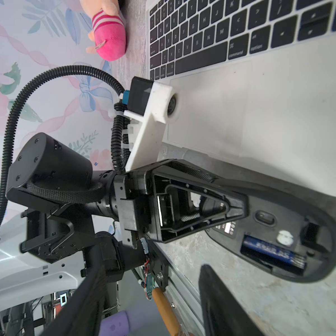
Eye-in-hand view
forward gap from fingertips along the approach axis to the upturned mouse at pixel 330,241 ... 2.6 centimeters
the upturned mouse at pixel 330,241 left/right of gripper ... right
